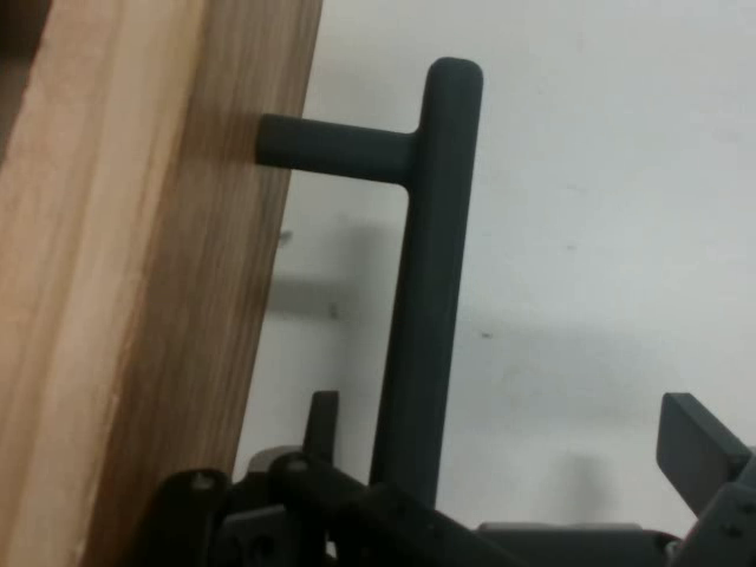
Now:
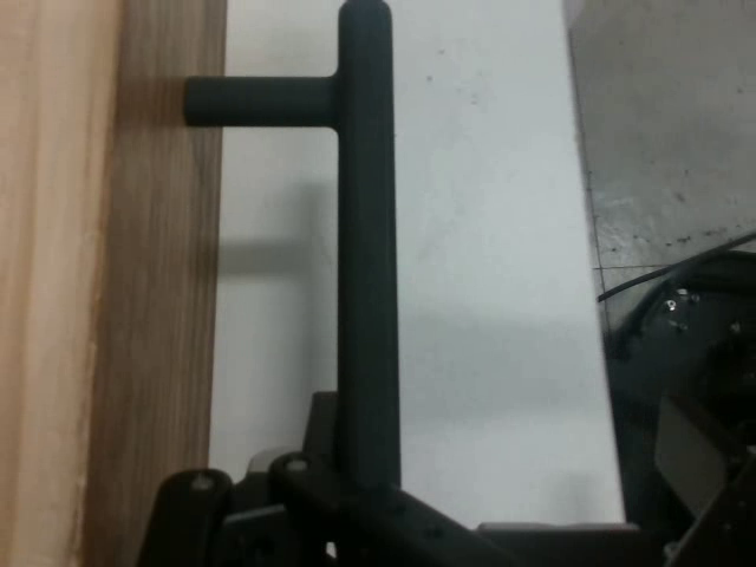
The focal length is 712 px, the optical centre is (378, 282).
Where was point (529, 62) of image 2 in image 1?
out of view
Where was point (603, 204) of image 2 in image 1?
out of view
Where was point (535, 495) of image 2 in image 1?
out of view
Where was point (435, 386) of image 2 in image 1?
out of view
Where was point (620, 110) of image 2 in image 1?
out of view
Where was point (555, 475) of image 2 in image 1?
out of view
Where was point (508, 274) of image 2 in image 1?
out of view
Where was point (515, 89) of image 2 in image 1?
out of view
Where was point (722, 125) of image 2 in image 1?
out of view
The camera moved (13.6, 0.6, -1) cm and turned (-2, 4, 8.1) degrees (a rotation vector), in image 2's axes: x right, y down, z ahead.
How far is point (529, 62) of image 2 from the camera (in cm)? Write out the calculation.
Match in image 1: out of view, so can't triangulate
Estimated depth ≈ 27.9 cm
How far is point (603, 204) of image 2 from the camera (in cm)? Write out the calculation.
Match in image 1: out of view, so can't triangulate
Estimated depth ≈ 85.6 cm
